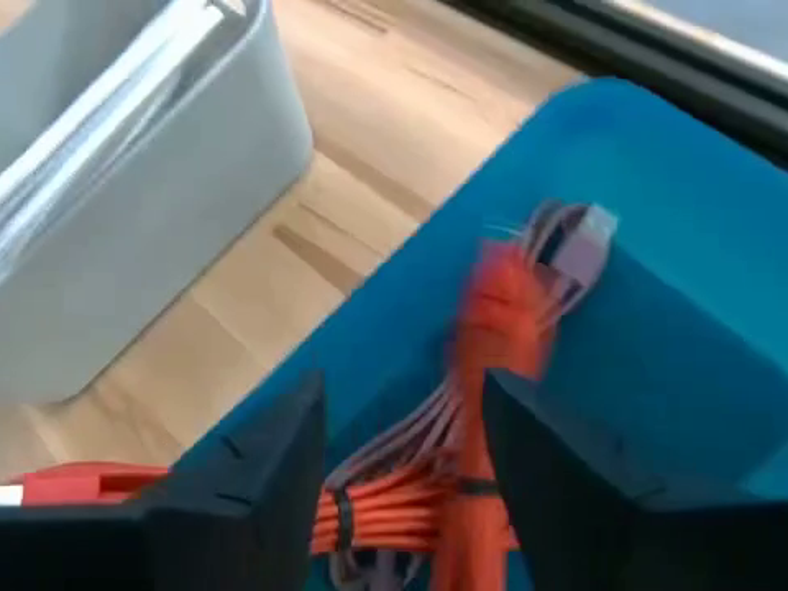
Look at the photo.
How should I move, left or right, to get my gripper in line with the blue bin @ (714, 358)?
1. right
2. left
1. right

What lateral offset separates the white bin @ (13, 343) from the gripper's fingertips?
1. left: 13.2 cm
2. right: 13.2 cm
1. left: 13.2 cm

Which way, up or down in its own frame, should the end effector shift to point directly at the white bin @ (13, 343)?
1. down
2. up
1. down

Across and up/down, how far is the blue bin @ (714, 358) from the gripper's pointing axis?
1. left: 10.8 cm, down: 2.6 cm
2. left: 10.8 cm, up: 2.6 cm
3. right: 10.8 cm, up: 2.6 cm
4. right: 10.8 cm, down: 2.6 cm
4. right: 10.8 cm, down: 2.6 cm

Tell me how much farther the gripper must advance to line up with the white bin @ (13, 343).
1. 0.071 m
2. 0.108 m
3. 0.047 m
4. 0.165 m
1. 0.071 m

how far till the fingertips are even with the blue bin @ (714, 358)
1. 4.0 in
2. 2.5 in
2. 2.5 in

